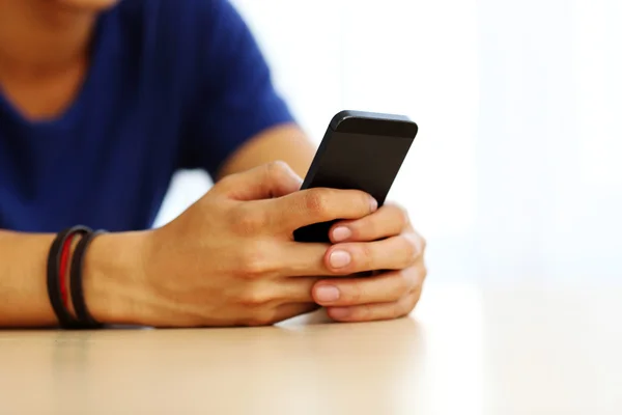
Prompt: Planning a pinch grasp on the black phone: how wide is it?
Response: About 5.6 cm

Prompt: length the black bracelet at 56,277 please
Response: About 6.5 cm

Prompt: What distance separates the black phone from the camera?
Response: About 76.5 cm

